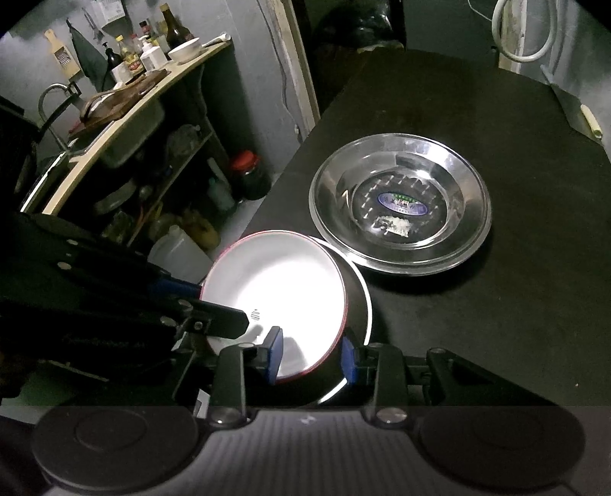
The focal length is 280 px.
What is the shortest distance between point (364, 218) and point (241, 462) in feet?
0.780

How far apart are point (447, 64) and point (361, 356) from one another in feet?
1.907

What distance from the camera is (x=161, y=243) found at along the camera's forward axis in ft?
3.249

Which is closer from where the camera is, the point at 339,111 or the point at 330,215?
the point at 330,215

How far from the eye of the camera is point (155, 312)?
9.6 cm

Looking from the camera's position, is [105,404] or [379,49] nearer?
[105,404]

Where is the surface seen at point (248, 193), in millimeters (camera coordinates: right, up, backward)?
(-309, 351, -1324)

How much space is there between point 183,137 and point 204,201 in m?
0.354

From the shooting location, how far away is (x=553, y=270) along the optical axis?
198mm

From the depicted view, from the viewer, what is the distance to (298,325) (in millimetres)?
150

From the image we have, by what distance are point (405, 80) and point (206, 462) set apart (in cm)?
52.5

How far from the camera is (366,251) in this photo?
0.222 metres

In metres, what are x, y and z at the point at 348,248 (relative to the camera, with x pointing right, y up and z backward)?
(0.029, 0.014, -0.220)

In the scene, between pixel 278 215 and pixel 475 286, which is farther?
pixel 278 215

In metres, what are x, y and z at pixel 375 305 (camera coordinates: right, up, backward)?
(0.052, -0.032, -0.225)

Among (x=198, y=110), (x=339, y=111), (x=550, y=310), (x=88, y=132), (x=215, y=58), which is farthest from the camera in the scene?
(x=198, y=110)

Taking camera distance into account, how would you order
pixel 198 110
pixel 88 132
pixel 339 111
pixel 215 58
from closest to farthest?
pixel 339 111, pixel 88 132, pixel 215 58, pixel 198 110

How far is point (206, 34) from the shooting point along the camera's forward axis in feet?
2.467

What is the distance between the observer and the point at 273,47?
30.26 inches

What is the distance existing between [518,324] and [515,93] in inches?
16.93

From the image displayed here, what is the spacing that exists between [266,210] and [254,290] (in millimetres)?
153

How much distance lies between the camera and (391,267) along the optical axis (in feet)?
0.680

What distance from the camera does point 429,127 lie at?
1.039 ft
